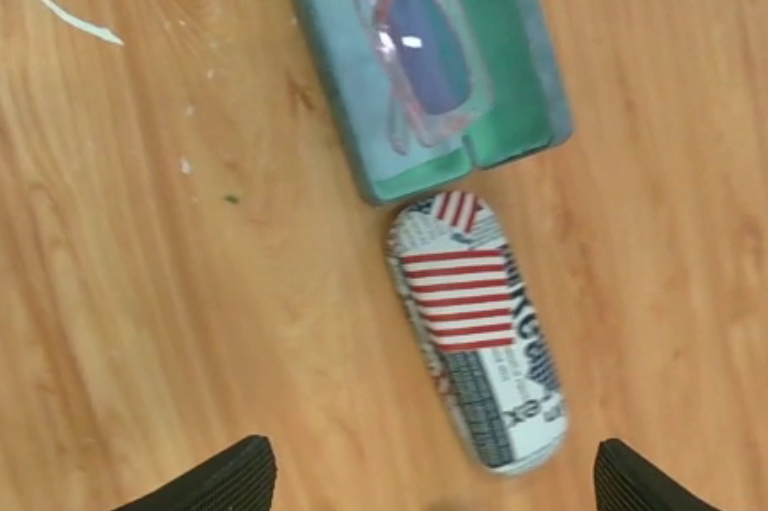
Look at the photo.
physical length of the flag-patterned case ... 15.7cm
true width of the flag-patterned case ... 6.5cm
distance camera to the flag-patterned case ... 39.8cm
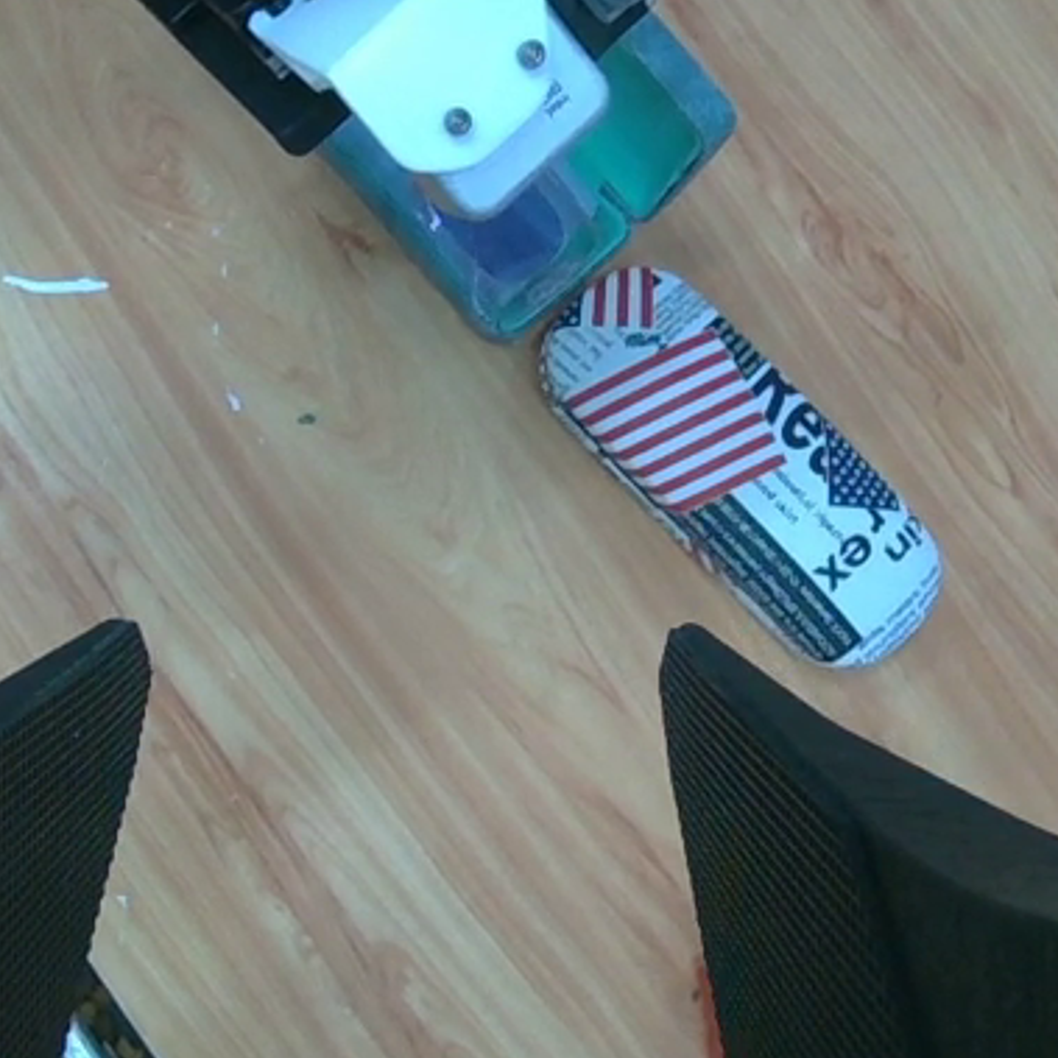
distance camera to the flag-patterned case ... 39.8cm
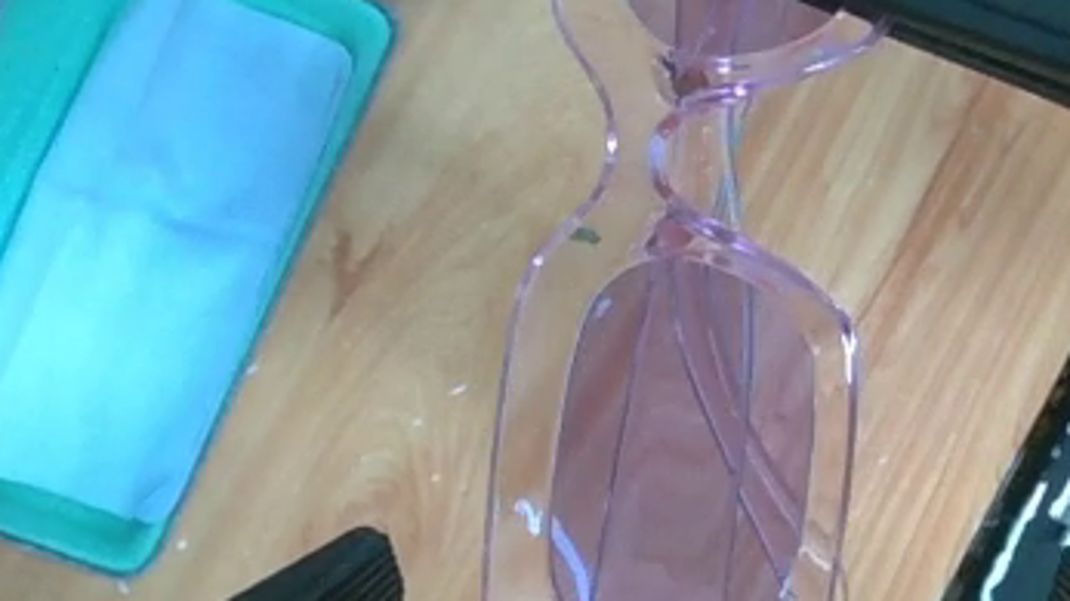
distance camera to the cloth at pixel 158,229 ... 33.9cm
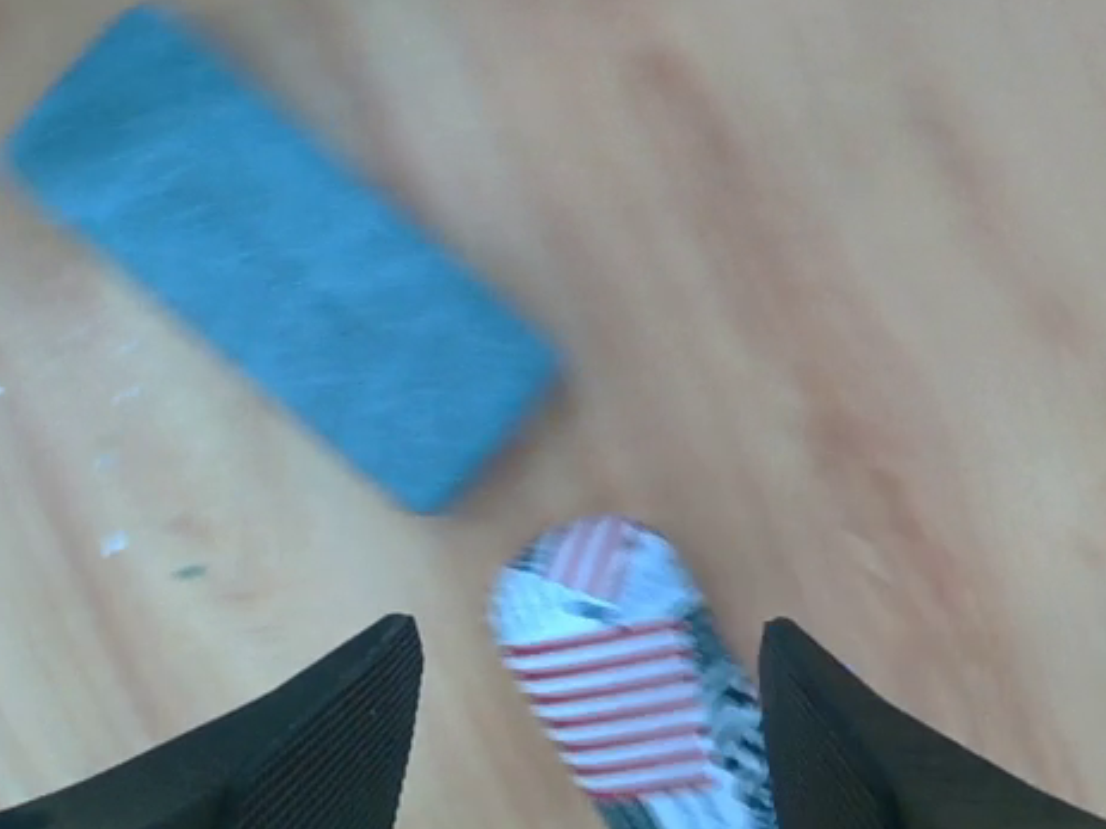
distance camera to the pale blue cloth at pixel 161,154 ... 29.0cm
